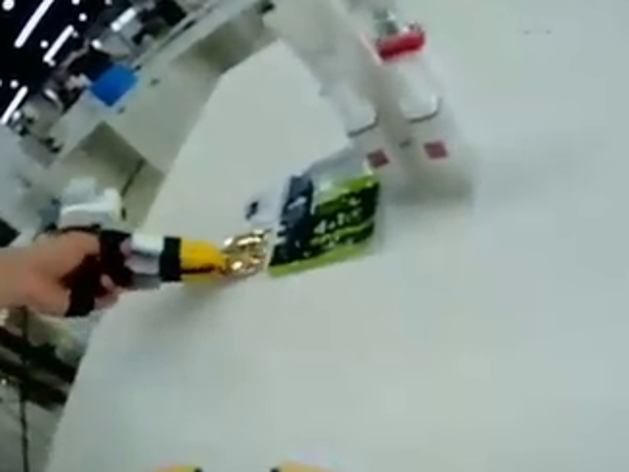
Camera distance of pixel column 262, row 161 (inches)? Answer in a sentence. The estimated depth of pixel column 262, row 161 from the camera is 21.8 in.
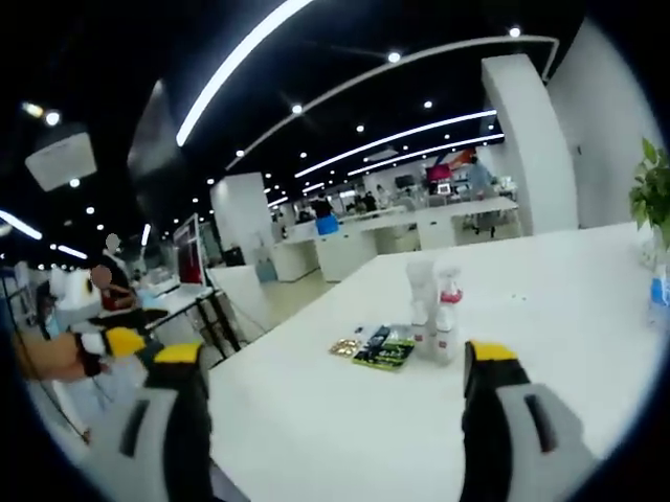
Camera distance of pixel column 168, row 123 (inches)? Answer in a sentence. The estimated depth of pixel column 168, row 123 from the camera is 15.5 in.
